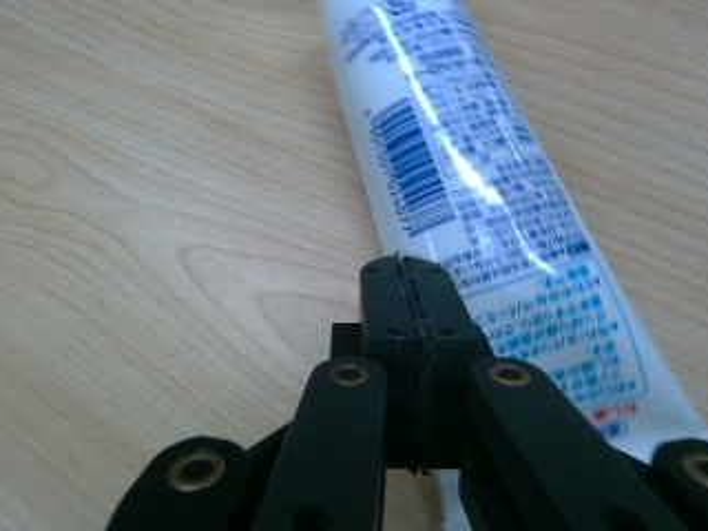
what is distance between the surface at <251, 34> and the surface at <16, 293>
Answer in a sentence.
The estimated distance from the surface at <16, 293> to the surface at <251, 34> is 112 millimeters.

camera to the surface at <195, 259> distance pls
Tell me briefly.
The surface at <195, 259> is at a depth of 136 millimeters.

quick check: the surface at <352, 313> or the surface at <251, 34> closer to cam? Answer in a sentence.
Measured from the camera, the closer of the surface at <352, 313> and the surface at <251, 34> is the surface at <352, 313>.

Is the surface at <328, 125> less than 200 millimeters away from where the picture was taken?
Yes

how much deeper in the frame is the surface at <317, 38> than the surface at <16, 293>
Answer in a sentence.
With the surface at <16, 293> set to zero depth, the surface at <317, 38> sits at 29 millimeters.

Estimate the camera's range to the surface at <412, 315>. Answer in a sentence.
The distance between the lens and the surface at <412, 315> is 83 millimeters.

